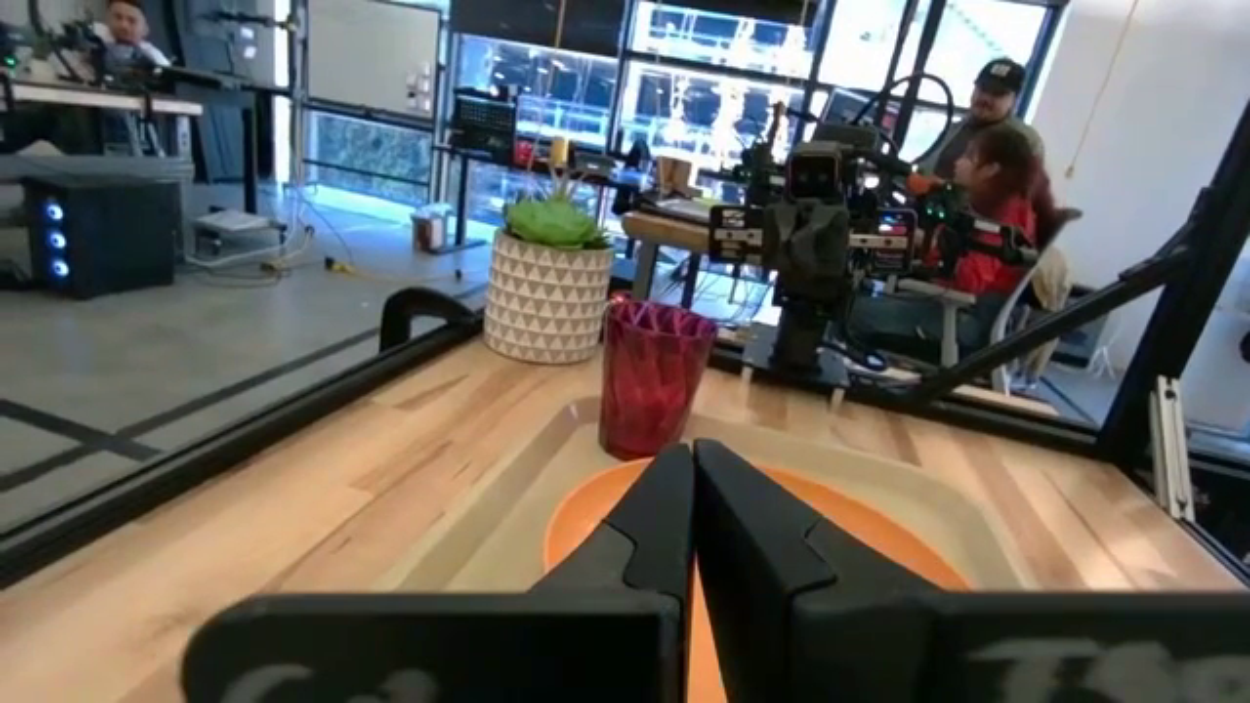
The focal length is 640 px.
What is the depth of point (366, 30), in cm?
430.5
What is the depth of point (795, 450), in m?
0.559
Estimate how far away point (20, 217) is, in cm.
277.8
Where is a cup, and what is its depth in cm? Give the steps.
Location: (657, 338)
Edges: (604, 379), (697, 383)
Size in pixels = sqrt((697 - 604)^2 + (383 - 379)^2) = 93 px
True size ≈ 7.4 cm
Distance from the camera = focal length * true size / size in pixels = 640 * 7.4 / 93 = 50.9 cm
